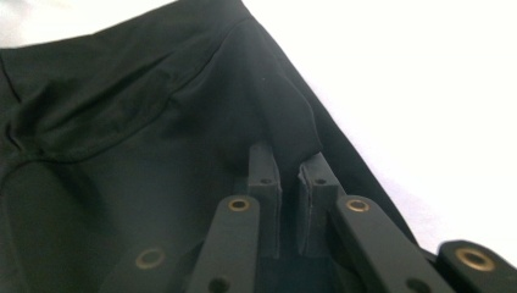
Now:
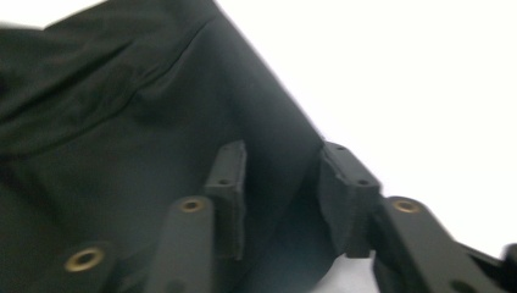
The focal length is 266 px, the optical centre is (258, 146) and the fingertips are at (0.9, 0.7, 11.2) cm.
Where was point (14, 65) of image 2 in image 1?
[65, 75]
